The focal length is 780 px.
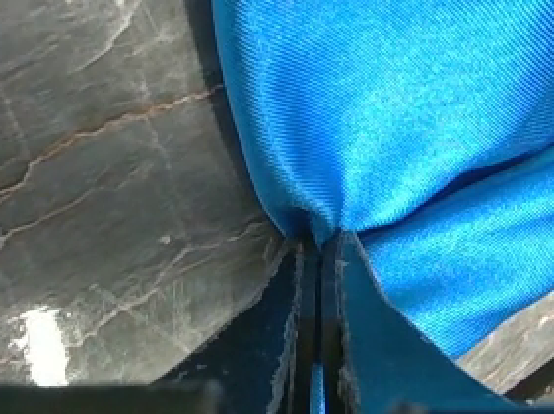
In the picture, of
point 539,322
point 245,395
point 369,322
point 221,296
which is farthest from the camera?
point 539,322

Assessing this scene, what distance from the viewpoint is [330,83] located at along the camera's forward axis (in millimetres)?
129

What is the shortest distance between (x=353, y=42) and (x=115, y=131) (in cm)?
4.3

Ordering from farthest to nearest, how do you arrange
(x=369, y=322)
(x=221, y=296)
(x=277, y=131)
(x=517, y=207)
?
(x=517, y=207)
(x=221, y=296)
(x=277, y=131)
(x=369, y=322)

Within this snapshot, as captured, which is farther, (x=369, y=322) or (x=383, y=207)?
(x=383, y=207)

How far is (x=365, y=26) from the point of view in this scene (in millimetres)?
127

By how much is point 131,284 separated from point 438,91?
6.7 cm

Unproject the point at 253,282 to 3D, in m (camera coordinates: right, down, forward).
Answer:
(-0.004, 0.014, 0.151)

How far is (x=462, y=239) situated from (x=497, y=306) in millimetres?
32

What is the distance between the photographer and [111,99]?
0.108m

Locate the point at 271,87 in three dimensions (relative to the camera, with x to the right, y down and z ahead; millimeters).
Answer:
(-1, -19, 120)

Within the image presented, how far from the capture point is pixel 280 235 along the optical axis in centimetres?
14.8

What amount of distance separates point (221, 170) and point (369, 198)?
0.034 m

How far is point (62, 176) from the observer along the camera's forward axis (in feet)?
0.360

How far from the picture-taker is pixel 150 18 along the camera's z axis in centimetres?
10.4

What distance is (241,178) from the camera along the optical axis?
0.133m

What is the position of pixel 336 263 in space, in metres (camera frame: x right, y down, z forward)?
(0.009, 0.009, 0.122)

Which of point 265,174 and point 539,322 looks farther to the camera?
point 539,322

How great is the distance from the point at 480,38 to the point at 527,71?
0.062 feet

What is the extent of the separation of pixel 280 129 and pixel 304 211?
0.066 feet

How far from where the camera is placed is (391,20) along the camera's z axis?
0.130 m

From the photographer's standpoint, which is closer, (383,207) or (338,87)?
(338,87)

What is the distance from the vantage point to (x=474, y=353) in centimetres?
24.1
